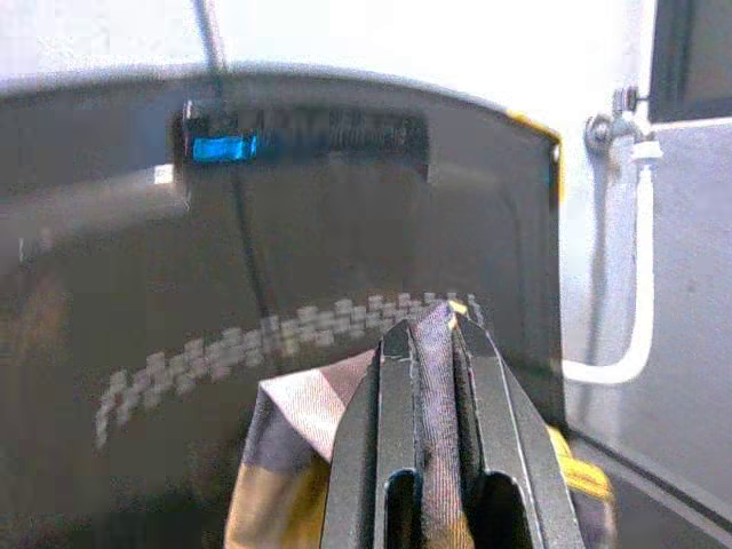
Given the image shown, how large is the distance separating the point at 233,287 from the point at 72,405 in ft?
0.32

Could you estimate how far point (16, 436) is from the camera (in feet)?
0.71

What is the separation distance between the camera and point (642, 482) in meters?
0.35

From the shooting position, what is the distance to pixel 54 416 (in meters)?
0.23

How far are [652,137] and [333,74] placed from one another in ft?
1.54

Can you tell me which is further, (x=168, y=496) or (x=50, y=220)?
(x=168, y=496)

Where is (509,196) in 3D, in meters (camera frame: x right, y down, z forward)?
(0.104, -0.057, 0.350)

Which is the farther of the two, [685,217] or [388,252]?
[685,217]

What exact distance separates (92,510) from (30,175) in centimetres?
17.2

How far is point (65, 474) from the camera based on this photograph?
9.16 inches

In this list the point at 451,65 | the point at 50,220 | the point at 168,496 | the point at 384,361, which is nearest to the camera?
the point at 384,361

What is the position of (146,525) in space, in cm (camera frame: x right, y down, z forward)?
(-12.6, 14.3, 26.1)

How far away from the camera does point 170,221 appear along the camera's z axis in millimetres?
237

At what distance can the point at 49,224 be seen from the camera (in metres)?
0.21

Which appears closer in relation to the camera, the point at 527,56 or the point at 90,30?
the point at 90,30

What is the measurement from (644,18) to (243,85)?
2.060 feet

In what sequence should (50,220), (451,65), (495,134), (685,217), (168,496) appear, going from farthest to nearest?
(685,217)
(451,65)
(495,134)
(168,496)
(50,220)

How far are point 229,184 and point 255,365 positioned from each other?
0.11 metres

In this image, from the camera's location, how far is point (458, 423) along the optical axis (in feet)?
0.26

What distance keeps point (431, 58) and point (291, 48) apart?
7.00 inches

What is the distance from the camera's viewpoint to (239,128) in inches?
9.66

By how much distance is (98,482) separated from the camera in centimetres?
24.2

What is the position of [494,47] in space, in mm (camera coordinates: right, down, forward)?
(136, -248, 514)
